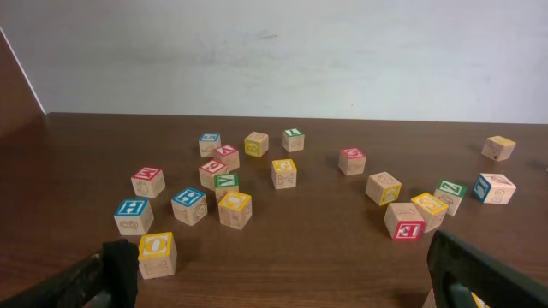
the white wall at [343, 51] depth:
22 in.
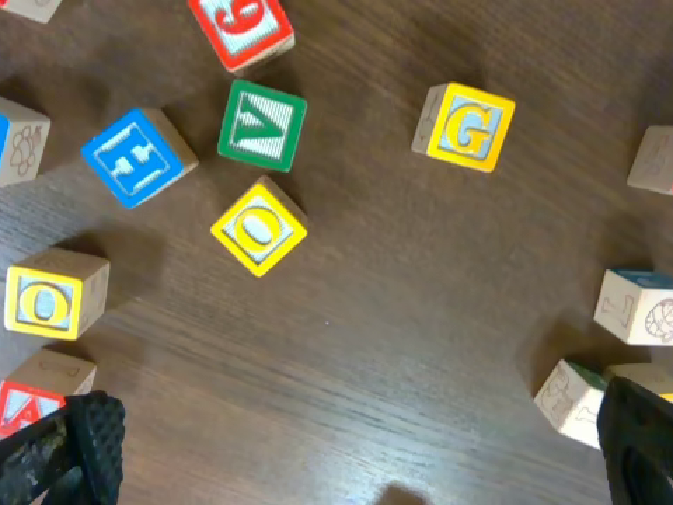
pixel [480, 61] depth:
8 in.
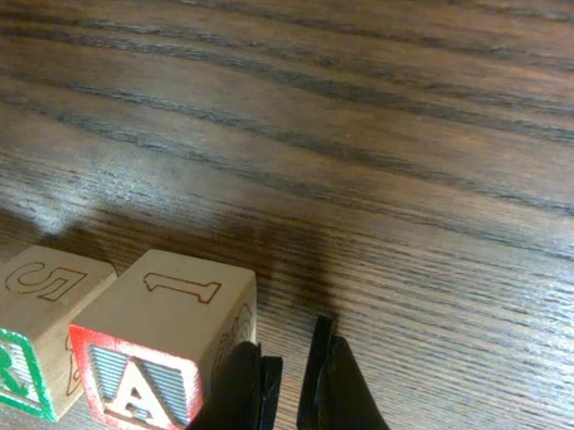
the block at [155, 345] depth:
3 in.
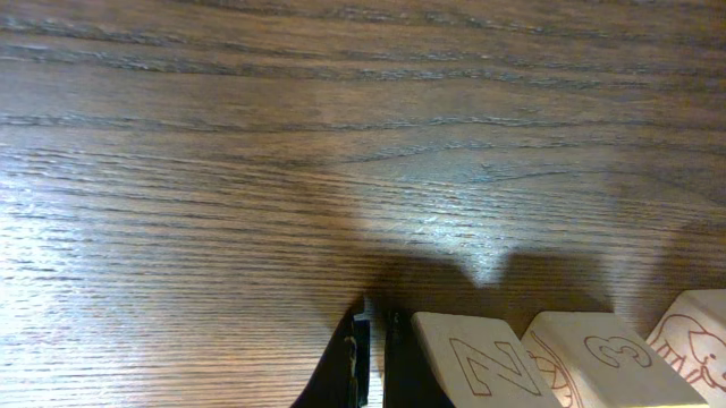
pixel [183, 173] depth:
3 in.
